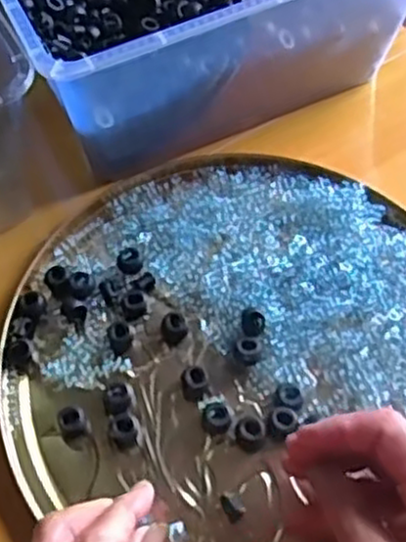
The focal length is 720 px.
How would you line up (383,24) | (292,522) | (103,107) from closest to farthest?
(292,522) → (103,107) → (383,24)

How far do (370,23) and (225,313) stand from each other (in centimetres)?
23.5

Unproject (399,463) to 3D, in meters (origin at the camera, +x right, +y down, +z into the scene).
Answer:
(0.089, 0.086, 0.344)

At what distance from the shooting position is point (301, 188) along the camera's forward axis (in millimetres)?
507

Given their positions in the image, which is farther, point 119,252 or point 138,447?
point 119,252

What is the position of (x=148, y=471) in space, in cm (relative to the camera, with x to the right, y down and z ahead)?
(-3.2, 11.2, 42.3)

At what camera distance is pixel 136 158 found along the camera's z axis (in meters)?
0.510

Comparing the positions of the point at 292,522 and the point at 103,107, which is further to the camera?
the point at 103,107

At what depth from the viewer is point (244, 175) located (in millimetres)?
519

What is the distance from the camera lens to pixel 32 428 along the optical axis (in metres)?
0.441

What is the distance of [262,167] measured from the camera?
523 mm

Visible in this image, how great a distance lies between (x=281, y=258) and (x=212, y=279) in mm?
47

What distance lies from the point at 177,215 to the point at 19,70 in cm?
15.8

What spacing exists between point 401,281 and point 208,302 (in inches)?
4.89

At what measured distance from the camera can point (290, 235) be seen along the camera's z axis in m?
0.490

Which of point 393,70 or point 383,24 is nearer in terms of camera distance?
point 383,24

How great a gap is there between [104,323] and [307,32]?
0.241 m

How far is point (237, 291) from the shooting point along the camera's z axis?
1.541 feet

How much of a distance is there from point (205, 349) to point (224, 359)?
0.044 ft

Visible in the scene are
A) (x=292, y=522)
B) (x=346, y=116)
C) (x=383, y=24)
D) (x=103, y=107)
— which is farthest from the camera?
(x=346, y=116)

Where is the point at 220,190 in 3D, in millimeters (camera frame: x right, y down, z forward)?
(12, -58, 512)

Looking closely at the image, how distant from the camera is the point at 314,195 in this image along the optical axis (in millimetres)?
502

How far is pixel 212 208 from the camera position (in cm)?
50.3
